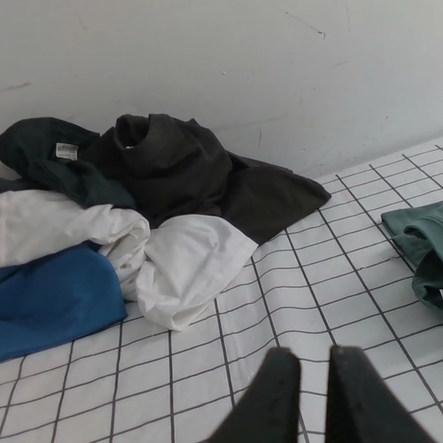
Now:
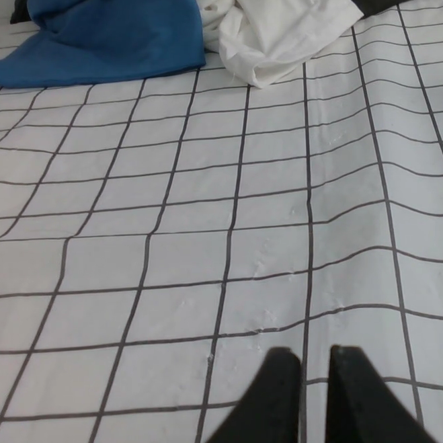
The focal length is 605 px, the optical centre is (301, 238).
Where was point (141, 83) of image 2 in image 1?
[70, 346]
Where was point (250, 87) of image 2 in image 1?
[170, 331]
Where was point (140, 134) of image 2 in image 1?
[76, 401]
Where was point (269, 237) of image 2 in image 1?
out of view
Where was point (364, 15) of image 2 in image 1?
[259, 244]
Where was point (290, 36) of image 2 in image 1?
[199, 279]
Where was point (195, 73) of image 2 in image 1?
[118, 326]
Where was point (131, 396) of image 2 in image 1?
out of view
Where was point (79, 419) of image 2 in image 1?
out of view
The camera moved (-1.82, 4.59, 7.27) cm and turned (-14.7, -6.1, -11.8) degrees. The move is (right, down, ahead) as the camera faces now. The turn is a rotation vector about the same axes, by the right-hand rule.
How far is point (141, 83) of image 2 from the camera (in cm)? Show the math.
Same point in image 1: (70, 346)
Lens distortion: small
With the camera's turn undone = (70, 346) rotated by (14.7, 6.1, 11.8) degrees = (141, 148)
Shift in y = 148 − 83 = 65 px
Pixels from centre = 148 − 238 = -90 px
Depth = (focal length × move down − pixels from centre × move ahead) / shift = (605 × 4.59 − (-90) × 7.27) / 65 = (2776.95 − (-654.3)) / 65 = 3431.25 / 65 = 52.8 cm
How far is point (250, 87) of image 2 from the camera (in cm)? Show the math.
Same point in image 1: (170, 331)
Lens distortion: small
With the camera's turn undone = (170, 331) rotated by (14.7, 6.1, 11.8) degrees = (236, 154)
Shift in y = 154 − 87 = 67 px
Pixels from centre = 154 − 238 = -84 px
Depth = (focal length × move down − pixels from centre × move ahead) / shift = (605 × 4.59 − (-84) × 7.27) / 67 = (2776.95 − (-610.68)) / 67 = 3387.63 / 67 = 50.6 cm
